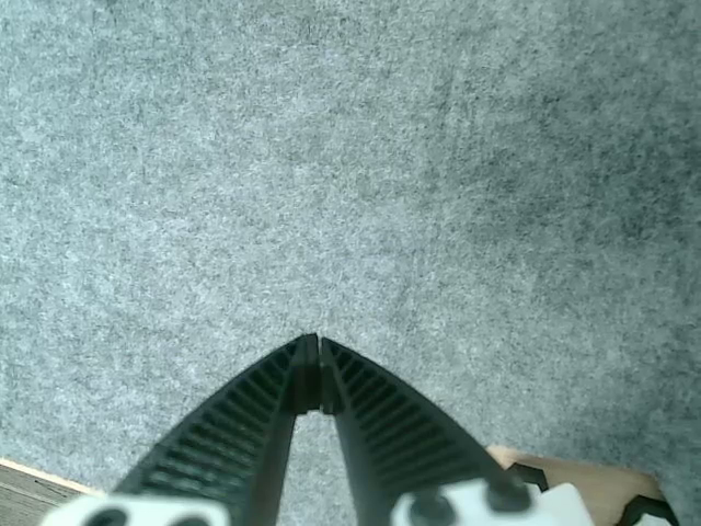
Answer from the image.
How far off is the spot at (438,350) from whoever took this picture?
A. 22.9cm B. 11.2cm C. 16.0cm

A

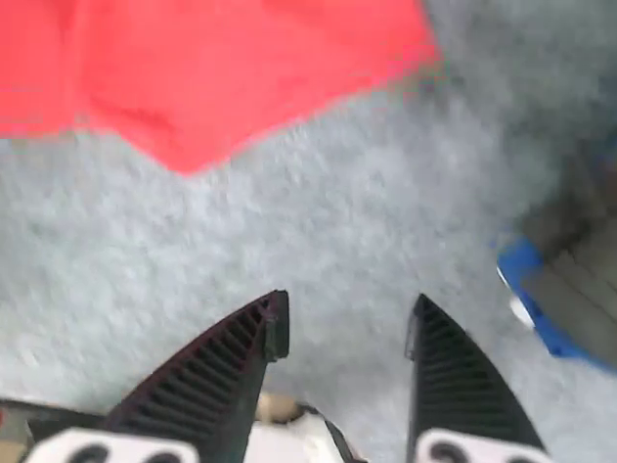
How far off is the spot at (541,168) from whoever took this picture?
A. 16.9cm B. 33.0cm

A

